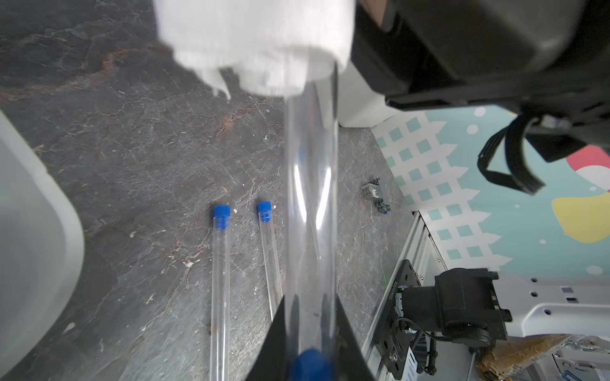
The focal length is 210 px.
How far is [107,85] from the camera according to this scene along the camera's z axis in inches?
7.29

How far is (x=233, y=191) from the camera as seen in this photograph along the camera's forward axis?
0.772ft

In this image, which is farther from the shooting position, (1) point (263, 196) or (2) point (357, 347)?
(1) point (263, 196)

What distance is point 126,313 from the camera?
147mm

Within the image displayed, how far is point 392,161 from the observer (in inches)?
24.52

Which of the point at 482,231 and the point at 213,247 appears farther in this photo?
the point at 482,231

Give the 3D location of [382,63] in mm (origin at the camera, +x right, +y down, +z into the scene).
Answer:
(28, -43, 80)

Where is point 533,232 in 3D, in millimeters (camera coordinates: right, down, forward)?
(519, 102, 488)

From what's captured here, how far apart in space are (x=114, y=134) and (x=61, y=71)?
5.5cm

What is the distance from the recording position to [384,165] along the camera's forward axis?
56.6 centimetres

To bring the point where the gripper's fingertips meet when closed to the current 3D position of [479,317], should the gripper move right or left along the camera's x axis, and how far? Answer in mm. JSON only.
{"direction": "right", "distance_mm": 221}

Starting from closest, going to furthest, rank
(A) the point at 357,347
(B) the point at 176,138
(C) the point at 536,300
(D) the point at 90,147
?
(A) the point at 357,347
(D) the point at 90,147
(B) the point at 176,138
(C) the point at 536,300

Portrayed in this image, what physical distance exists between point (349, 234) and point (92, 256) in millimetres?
305

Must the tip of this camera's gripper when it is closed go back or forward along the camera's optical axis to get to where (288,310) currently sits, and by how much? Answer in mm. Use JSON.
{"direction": "back", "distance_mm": 34}

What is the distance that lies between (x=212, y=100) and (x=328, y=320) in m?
0.264

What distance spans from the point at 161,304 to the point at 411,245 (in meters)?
0.506

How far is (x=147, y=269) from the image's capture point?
0.534ft

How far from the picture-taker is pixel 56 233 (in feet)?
0.323

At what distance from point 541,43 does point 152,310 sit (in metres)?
0.229

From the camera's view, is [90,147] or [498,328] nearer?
[90,147]

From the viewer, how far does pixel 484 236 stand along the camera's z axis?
21.56 inches

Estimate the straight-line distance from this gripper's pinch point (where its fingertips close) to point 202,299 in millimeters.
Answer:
131

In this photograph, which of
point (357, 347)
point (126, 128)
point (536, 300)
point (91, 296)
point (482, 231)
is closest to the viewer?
point (357, 347)

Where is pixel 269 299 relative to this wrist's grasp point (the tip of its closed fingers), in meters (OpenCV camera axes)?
(-0.040, 0.061, 0.126)

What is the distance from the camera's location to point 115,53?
0.198 metres

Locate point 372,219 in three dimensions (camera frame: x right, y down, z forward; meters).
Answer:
(0.130, 0.065, 0.426)

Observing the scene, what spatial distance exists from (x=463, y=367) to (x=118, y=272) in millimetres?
660
